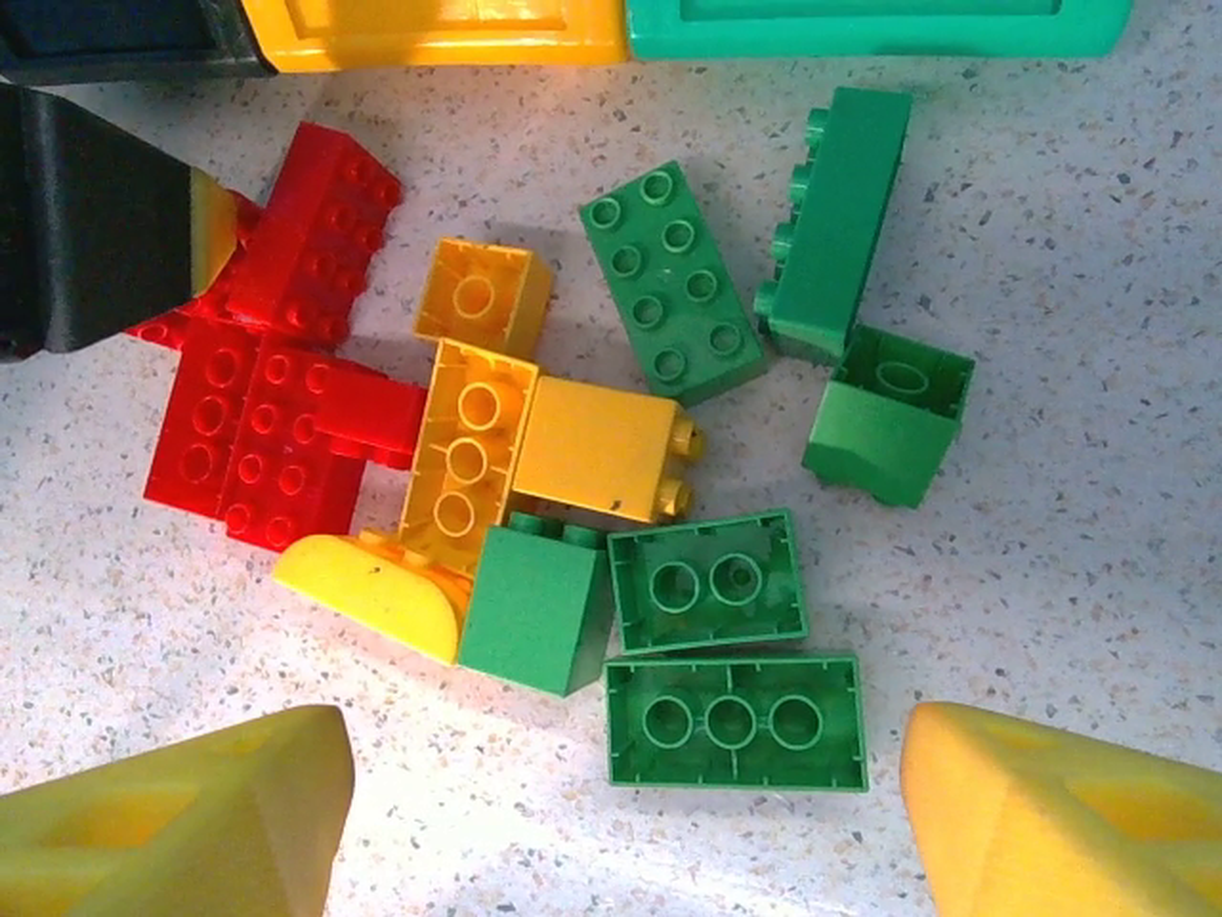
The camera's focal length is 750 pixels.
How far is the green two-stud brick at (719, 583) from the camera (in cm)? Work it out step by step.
Real size ≈ 4.7 cm
Endpoints: (615, 598), (796, 573)
Apparent size = √((796 − 615)² + (598 − 573)²) = 183 px
Distance = focal length × real size ÷ apparent size = 750 × 4.7 ÷ 183 = 19.3 cm
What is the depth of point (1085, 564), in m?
0.188
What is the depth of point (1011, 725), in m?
0.083
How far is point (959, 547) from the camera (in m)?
0.197
